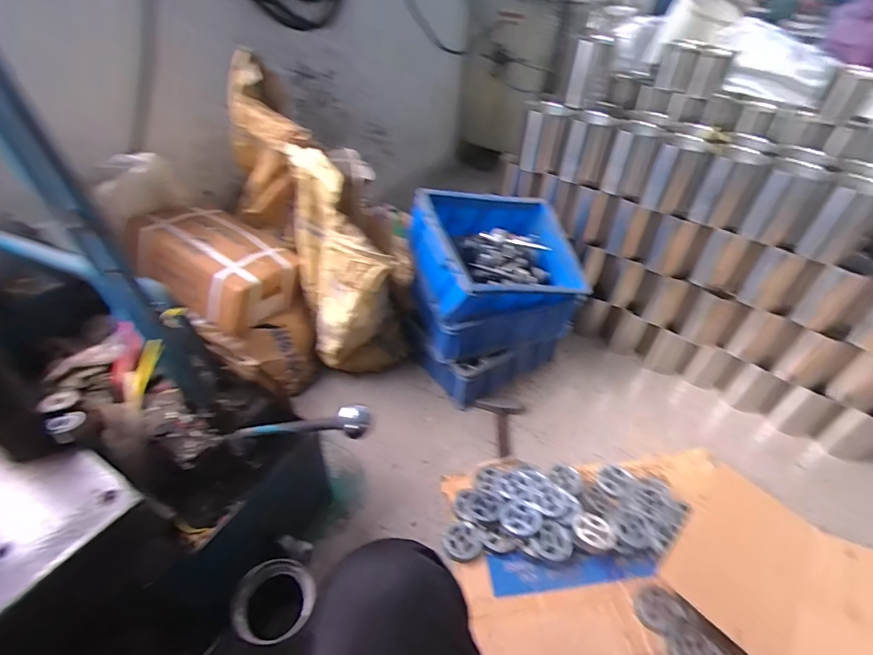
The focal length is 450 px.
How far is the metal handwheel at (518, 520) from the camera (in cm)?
93.8
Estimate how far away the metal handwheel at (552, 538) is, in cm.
92.0
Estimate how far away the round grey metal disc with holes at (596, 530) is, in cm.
92.9
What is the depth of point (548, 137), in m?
1.281
